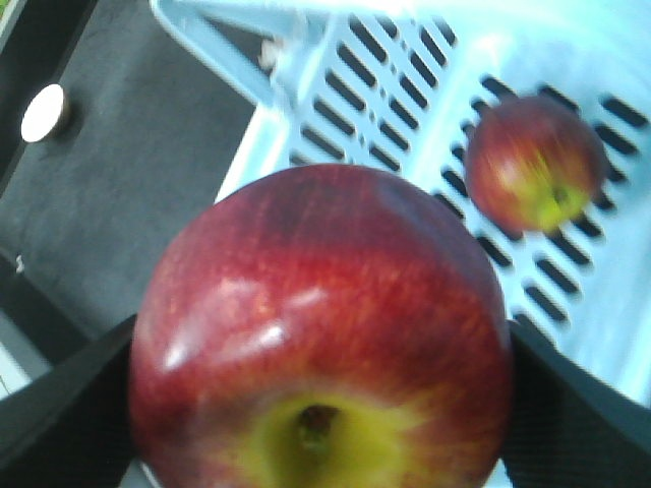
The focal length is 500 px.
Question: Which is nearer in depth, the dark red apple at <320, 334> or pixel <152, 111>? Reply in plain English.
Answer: That's the dark red apple at <320, 334>.

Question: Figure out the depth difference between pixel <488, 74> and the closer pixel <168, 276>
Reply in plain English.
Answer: I'd say 24 centimetres.

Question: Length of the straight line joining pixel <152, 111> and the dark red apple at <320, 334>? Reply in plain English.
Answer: Around 59 centimetres.

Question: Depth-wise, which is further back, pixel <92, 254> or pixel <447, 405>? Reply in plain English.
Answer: That's pixel <92, 254>.

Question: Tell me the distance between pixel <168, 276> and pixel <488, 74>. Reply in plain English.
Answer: approx 30 centimetres

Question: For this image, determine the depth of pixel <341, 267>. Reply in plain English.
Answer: I'd say 8 centimetres.

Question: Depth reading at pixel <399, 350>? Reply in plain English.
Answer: I'd estimate 8 centimetres.

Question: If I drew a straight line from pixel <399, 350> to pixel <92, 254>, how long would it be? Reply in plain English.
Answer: ~58 centimetres

